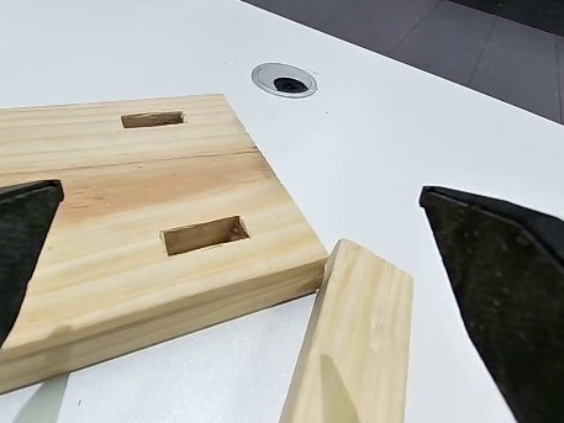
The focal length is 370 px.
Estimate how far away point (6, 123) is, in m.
0.193
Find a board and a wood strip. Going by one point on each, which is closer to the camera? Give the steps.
Board: at (178, 236), depth ≈ 16.3 cm
Wood strip: at (348, 384), depth ≈ 13.0 cm
Compare the depths: 13.0 < 16.3
Closer to the camera: wood strip
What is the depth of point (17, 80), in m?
0.265
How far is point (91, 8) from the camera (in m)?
0.375
